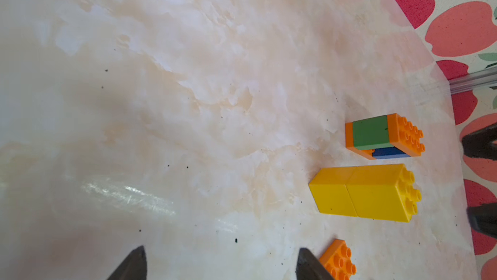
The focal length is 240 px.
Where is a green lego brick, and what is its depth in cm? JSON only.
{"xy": [370, 130], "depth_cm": 28.2}
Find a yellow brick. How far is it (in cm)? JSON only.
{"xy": [327, 185], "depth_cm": 22.6}
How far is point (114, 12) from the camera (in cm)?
15.7
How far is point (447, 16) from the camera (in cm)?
60.1
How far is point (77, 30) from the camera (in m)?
0.142
